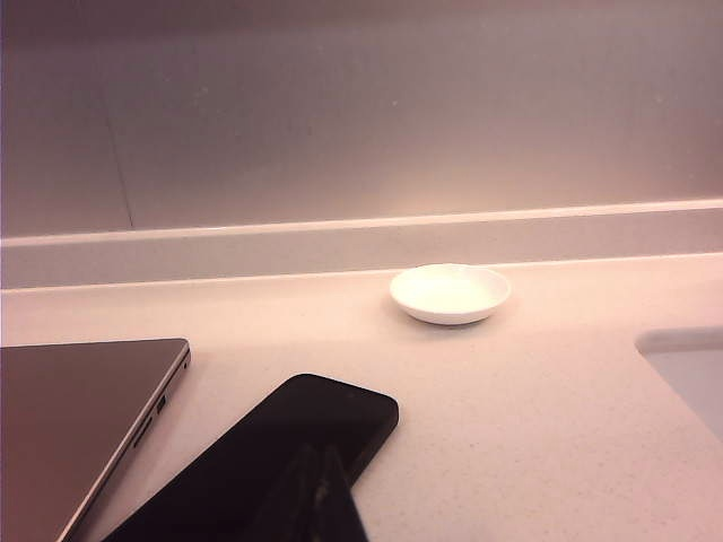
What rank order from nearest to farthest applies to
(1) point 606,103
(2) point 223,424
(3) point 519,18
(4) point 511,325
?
(2) point 223,424, (4) point 511,325, (3) point 519,18, (1) point 606,103

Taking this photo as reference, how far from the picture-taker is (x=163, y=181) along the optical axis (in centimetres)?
51.5

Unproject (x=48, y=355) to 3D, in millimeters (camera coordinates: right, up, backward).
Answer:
(-227, -61, -367)

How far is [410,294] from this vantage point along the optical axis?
0.459 meters

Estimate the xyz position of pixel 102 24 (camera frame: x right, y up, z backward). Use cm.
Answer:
(-23.7, 21.9, -46.0)

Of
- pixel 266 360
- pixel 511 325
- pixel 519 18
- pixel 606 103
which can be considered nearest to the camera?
pixel 266 360

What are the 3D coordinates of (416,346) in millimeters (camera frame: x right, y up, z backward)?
(37, -59, -392)

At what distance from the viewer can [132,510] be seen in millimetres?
257

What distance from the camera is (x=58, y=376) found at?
1.113ft

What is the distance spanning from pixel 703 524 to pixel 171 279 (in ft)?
1.587

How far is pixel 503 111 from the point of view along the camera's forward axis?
0.493 m

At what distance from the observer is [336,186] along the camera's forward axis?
0.519 m

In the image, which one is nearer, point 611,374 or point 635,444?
point 635,444

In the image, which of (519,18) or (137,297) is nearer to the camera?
(519,18)

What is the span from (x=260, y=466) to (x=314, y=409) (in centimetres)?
5.1

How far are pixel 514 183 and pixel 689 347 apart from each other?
223 millimetres

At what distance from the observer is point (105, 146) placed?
1.645ft

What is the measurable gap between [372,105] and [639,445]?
357 mm

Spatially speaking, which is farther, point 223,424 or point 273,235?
point 273,235

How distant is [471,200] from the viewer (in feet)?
1.728

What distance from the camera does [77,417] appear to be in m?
0.296

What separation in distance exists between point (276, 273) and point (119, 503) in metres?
0.300

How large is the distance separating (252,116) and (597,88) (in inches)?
12.87
